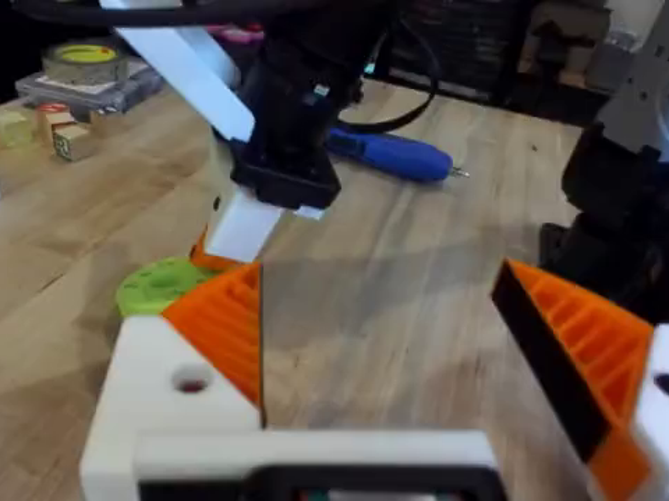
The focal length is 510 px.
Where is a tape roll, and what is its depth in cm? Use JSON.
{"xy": [82, 63], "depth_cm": 67.6}
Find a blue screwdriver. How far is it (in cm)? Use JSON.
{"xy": [404, 157], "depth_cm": 60.6}
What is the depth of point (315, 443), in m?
0.105
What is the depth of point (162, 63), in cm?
23.8
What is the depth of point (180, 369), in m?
0.129
